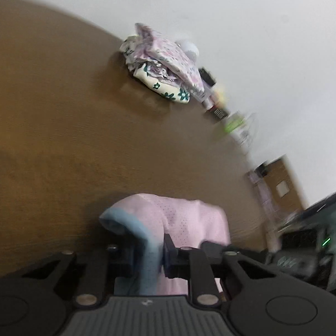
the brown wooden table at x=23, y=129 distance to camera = 0.14m.
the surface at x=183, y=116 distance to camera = 0.47m.
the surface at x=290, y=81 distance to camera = 0.88m.
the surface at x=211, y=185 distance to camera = 0.37m.
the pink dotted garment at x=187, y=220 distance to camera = 0.20m.
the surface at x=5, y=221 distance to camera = 0.09m.
